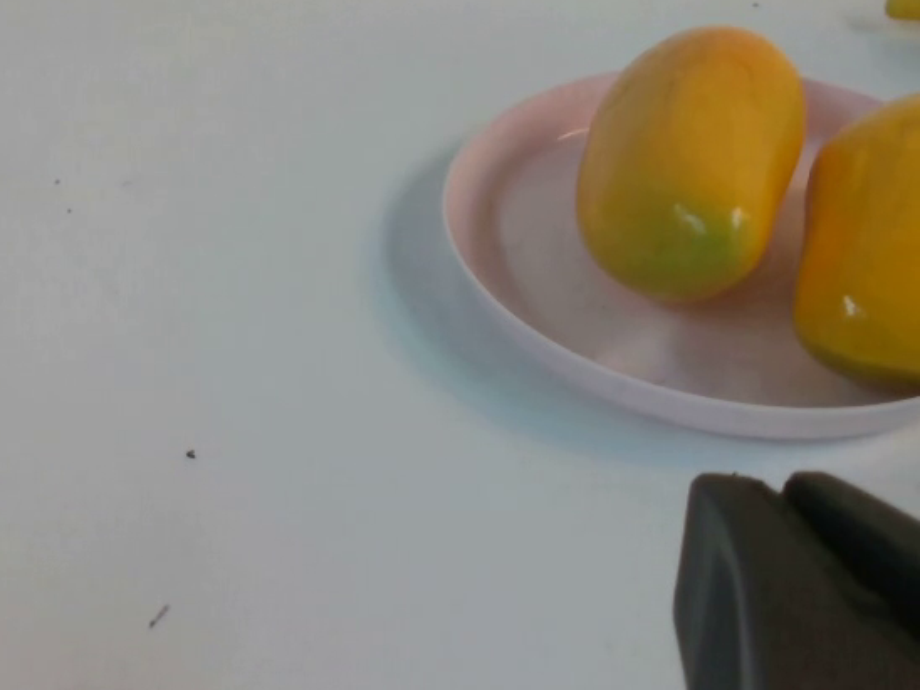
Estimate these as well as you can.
Q: Which side of the image centre is crowded by the mango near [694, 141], left or right?
A: Right.
Q: Does dragging the pink plate near [721, 365] leftward take it away from the middle of the image?
A: No.
Q: Would swinging the camera left bring the mango closer to the middle of the image?
A: No.
